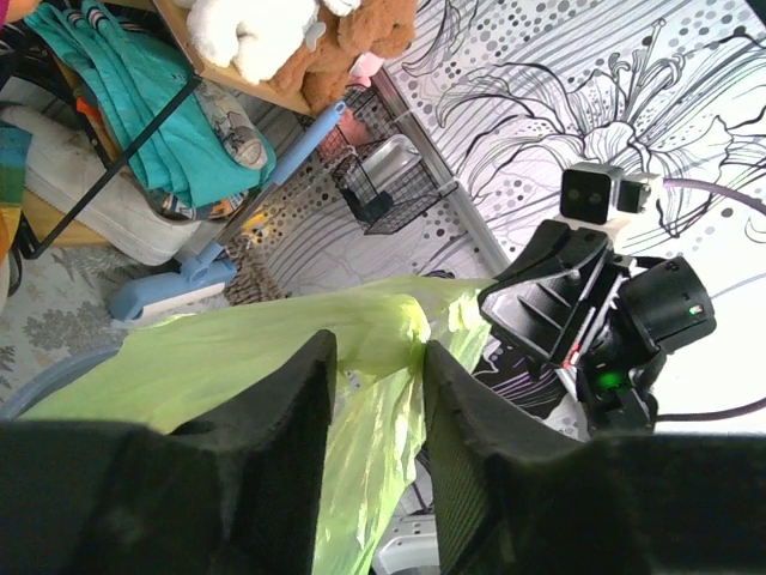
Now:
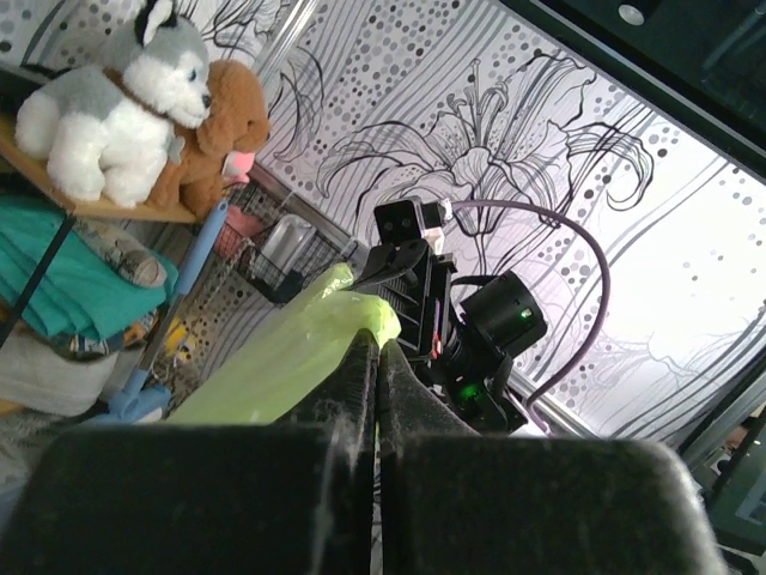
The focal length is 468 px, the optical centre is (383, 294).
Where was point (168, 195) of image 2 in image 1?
[291, 80]
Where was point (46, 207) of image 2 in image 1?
[172, 57]
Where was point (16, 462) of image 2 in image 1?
[93, 291]
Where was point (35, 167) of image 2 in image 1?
[176, 14]
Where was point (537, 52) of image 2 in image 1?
[740, 30]
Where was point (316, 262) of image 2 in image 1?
[410, 191]
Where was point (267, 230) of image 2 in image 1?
[373, 144]
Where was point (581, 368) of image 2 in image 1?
hidden
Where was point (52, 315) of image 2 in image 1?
[155, 170]
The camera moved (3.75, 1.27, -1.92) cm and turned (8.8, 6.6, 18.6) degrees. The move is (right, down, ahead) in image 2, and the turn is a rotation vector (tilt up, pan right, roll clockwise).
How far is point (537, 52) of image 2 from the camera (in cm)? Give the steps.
Same point in image 1: (740, 30)
Lens distortion: small
With the camera's turn undone = (740, 30) rotated by (-8.8, -6.6, -18.6) degrees = (563, 54)
Disparity in x = 563 − 537 = 26 px
Pixels from centre = 563 − 383 = 180 px
Depth = (focal length × move right − pixels from centre × move ahead) / disparity = (468 × 3.75 − 180 × (-1.92)) / 26 = (1755 − (-345.6)) / 26 = 2100.6 / 26 = 80.8 cm
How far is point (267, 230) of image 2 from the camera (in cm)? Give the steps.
Same point in image 1: (373, 144)
Lens distortion: small
With the camera's turn undone = (373, 144) rotated by (-8.8, -6.6, -18.6) degrees = (286, 237)
Disparity in x = 286 − 267 = 19 px
Pixels from centre = 286 − 383 = -97 px
Depth = (focal length × move right − pixels from centre × move ahead) / disparity = (468 × 3.75 − (-97) × (-1.92)) / 19 = (1755 − 186.24) / 19 = 1568.76 / 19 = 82.6 cm
